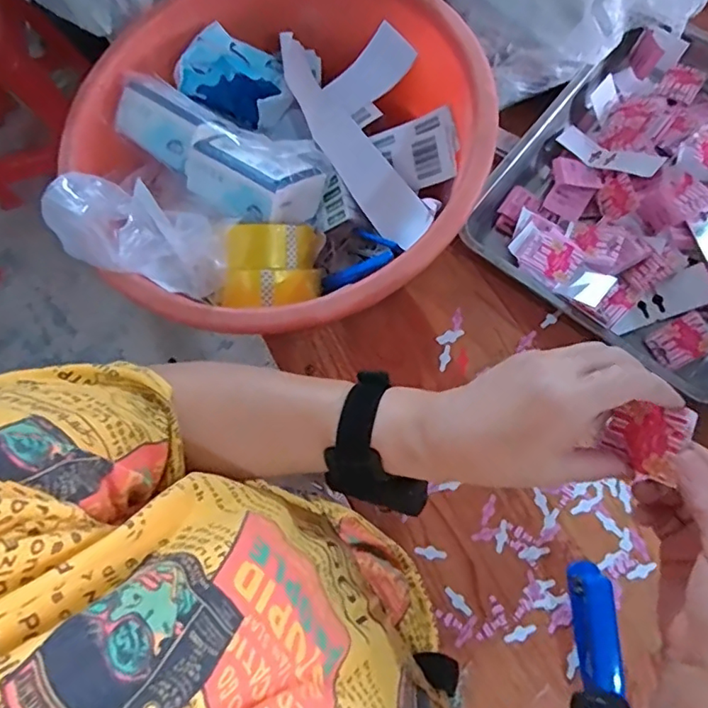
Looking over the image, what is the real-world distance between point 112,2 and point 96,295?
3.133 feet

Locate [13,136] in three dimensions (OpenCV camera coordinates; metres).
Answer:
(-1.035, -0.667, 1.633)

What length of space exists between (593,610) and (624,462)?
257 mm

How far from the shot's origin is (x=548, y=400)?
0.976ft

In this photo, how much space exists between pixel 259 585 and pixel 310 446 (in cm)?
12.9

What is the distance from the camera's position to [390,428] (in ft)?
1.112

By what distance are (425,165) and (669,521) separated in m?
0.425

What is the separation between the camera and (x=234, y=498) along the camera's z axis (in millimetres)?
318

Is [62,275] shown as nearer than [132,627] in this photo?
No

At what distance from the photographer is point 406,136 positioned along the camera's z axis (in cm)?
60.9

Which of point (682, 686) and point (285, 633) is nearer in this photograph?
point (285, 633)

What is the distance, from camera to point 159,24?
1.923 feet

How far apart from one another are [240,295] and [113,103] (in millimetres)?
269

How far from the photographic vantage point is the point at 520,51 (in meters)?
0.630

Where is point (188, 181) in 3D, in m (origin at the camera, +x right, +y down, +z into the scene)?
(-0.179, -0.190, 0.582)

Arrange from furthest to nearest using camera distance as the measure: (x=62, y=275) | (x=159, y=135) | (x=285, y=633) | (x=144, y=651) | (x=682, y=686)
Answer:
(x=62, y=275), (x=159, y=135), (x=682, y=686), (x=285, y=633), (x=144, y=651)

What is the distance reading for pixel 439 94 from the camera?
1.961ft

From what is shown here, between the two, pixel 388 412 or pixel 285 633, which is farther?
pixel 388 412

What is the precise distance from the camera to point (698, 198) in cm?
60.8

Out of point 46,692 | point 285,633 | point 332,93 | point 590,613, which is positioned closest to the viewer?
point 46,692

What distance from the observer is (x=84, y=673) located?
18.7 centimetres

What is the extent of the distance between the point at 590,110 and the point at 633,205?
174 millimetres

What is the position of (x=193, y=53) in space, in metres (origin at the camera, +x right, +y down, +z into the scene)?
(-0.182, -0.344, 0.597)
